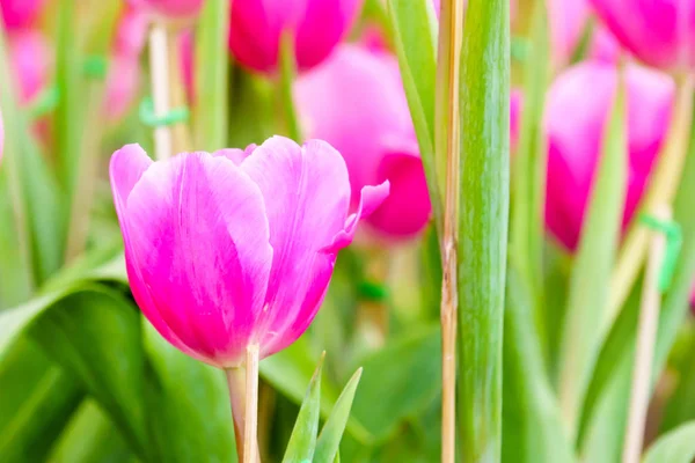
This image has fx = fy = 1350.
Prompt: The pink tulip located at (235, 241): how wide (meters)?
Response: 0.059 m.

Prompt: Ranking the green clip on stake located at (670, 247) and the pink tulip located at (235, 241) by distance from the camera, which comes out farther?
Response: The green clip on stake.

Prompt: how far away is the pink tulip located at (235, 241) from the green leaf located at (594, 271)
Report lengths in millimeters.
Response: 153 mm.

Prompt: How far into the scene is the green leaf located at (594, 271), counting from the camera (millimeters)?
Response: 410 mm.

